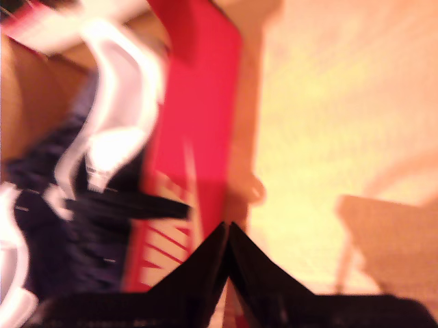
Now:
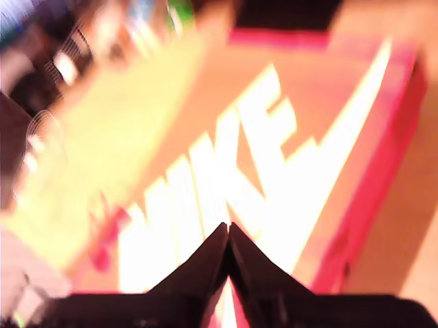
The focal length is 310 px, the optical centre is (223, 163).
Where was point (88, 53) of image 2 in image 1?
out of view
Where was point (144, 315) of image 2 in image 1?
on the gripper
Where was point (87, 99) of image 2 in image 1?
out of view
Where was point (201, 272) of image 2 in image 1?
on the gripper
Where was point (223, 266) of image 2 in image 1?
on the gripper
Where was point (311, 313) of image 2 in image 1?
on the gripper
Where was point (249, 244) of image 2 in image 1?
on the gripper
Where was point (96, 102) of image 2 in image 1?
out of view
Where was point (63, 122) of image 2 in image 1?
out of view
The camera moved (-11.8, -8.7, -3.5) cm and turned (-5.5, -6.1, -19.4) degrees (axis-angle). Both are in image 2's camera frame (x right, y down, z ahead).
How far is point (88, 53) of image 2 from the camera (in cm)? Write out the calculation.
In image 1: out of view, so can't triangulate
Depth by eye ~ 81.6 cm
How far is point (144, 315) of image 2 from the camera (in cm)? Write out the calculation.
In image 1: it moves with the camera, so can't triangulate
Depth by eye ~ 5.3 cm
